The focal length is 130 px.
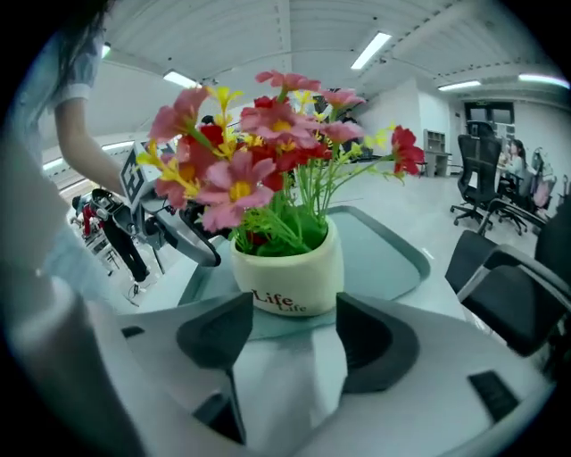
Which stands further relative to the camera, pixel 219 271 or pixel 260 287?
pixel 219 271

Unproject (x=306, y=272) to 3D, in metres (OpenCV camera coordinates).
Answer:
(0.014, 0.038, 0.107)

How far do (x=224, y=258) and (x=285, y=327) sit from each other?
0.182 meters

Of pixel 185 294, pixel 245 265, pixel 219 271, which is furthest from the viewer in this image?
pixel 219 271

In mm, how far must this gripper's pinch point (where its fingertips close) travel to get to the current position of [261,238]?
47

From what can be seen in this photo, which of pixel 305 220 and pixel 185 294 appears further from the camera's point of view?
pixel 185 294

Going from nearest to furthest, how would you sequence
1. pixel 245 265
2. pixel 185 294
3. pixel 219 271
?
pixel 245 265, pixel 185 294, pixel 219 271

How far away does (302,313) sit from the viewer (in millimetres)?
123

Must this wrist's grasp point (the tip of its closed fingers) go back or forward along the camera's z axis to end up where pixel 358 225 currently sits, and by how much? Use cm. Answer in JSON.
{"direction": "forward", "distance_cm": 15.0}

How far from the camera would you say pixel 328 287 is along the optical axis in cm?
11.8

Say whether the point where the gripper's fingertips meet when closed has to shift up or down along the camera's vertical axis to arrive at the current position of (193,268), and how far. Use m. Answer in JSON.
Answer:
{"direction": "down", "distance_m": 0.034}

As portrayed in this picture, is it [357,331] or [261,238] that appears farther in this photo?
[261,238]

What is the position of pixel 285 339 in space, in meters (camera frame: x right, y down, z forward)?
(-0.004, 0.112, 0.110)

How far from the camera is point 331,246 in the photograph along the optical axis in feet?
0.365

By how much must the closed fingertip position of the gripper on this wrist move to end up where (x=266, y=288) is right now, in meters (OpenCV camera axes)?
(-0.014, 0.004, 0.008)

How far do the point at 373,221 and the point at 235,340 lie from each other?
0.272 metres

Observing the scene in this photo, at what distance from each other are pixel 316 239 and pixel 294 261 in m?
0.028

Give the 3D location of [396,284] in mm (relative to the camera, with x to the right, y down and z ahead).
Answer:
(129, 70, 130)

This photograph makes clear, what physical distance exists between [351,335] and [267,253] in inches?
3.39

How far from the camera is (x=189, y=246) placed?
12.5 cm

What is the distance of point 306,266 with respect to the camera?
11.3cm

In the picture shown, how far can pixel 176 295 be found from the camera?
0.176 meters

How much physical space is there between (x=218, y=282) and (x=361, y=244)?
24.5 centimetres

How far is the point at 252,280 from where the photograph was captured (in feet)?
0.371

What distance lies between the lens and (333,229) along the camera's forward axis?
13.1 centimetres

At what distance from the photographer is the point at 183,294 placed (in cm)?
15.9

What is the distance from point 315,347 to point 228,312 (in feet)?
0.310
